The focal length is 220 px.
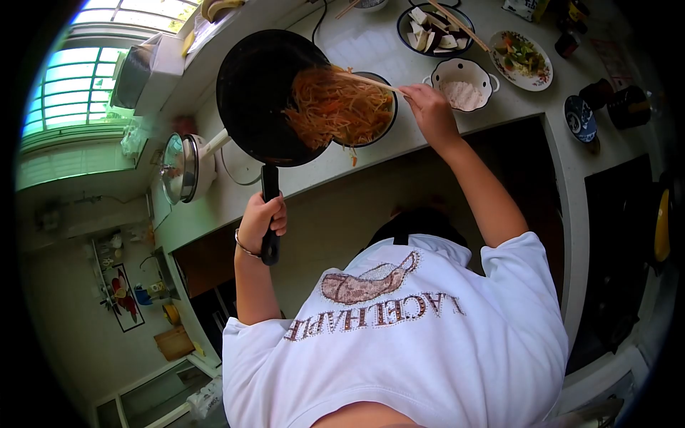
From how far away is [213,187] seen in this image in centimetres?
80.5

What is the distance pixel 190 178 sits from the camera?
2.069ft

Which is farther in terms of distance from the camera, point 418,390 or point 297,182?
point 297,182

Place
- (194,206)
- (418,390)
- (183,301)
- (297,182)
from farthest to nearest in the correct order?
(183,301) > (194,206) > (297,182) > (418,390)

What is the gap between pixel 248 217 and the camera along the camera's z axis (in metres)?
0.308

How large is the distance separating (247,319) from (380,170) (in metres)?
1.070

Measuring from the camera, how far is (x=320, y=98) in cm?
43.3

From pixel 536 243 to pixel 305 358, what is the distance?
1.117 ft

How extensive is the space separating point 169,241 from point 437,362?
1.784 m

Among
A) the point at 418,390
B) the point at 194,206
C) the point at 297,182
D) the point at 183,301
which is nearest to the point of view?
the point at 418,390

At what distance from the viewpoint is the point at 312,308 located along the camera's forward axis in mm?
301

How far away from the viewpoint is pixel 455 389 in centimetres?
13.1

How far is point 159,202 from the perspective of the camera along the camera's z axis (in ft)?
4.050

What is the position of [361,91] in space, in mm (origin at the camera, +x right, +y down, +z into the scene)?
(21, -265, 424)

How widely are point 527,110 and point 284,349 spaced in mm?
656

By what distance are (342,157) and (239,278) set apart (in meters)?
0.374

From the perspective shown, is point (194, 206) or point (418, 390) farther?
point (194, 206)

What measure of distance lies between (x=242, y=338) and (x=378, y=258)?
0.289 meters

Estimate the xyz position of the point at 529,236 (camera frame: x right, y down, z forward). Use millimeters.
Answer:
(257, 33, 241)

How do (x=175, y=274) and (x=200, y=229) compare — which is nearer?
(x=200, y=229)

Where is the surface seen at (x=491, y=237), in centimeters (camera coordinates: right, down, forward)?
(21.8, 3.7, 29.4)

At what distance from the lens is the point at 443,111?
27.4 centimetres

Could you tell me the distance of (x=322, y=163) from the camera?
57.2 cm
